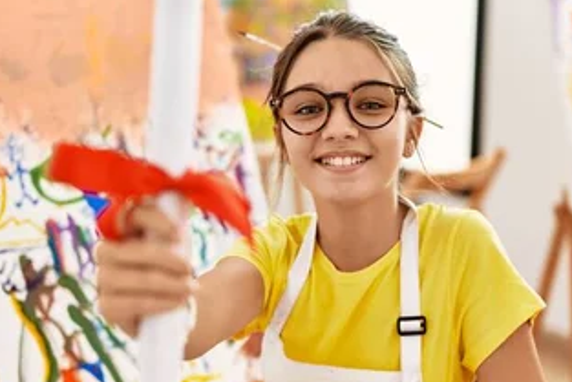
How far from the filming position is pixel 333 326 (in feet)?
3.54

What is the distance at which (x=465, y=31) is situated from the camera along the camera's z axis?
3.40 metres

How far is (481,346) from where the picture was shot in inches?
39.3

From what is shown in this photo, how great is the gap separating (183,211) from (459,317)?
45cm

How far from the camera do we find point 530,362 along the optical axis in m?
0.99

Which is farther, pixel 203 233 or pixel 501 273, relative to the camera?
pixel 203 233

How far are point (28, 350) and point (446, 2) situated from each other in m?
2.54

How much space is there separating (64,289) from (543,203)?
210 cm

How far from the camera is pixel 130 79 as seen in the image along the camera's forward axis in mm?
1542

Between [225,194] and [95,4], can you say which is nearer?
[225,194]

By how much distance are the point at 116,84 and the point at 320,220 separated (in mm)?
569

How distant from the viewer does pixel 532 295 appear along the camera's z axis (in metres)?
1.01

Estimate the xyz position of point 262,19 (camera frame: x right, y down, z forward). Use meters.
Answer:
(-0.07, -0.50, 2.77)

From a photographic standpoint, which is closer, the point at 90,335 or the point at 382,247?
the point at 382,247

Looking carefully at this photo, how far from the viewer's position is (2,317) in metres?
1.30

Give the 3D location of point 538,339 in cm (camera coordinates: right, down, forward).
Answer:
(88, 51, 317)

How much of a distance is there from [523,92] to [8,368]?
7.30 feet

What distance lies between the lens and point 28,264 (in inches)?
53.0

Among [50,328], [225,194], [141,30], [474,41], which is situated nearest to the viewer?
[225,194]

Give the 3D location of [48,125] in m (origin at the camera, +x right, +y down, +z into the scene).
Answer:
(-0.36, -0.10, 1.45)

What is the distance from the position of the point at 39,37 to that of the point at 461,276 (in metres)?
0.79

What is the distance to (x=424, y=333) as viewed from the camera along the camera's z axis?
3.41 feet

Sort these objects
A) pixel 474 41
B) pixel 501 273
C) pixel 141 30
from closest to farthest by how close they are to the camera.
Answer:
pixel 501 273
pixel 141 30
pixel 474 41
